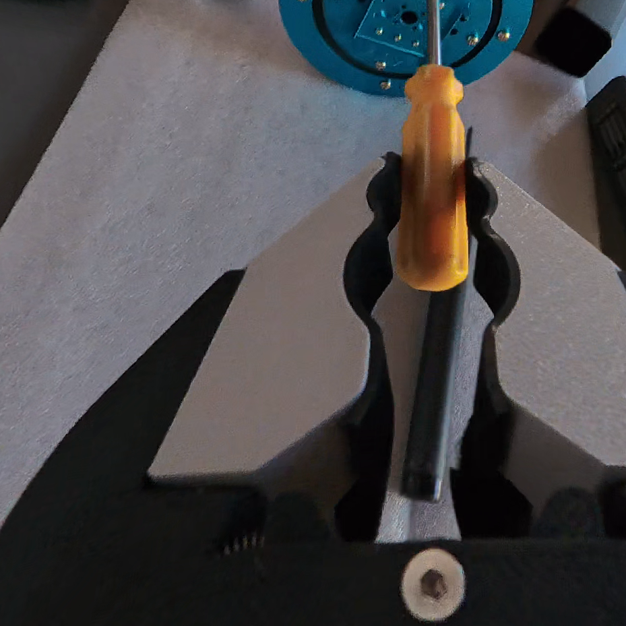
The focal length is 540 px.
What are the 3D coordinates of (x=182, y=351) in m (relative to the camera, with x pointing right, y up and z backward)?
(-0.017, -0.004, -0.089)

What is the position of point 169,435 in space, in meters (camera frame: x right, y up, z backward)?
(-0.016, -0.014, -0.078)

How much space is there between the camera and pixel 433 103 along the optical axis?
0.467ft

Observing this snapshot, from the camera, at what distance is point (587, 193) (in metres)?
0.302

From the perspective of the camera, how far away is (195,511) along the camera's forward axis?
0.070 metres

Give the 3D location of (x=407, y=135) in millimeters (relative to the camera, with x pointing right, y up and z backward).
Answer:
(27, 51, -146)

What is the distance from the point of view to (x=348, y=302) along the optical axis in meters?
0.090

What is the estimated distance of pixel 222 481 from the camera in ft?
0.237

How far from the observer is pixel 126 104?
26.0 centimetres

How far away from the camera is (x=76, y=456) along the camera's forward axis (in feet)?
0.258

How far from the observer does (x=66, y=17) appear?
0.270 meters

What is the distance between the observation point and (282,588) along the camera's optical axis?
58 mm
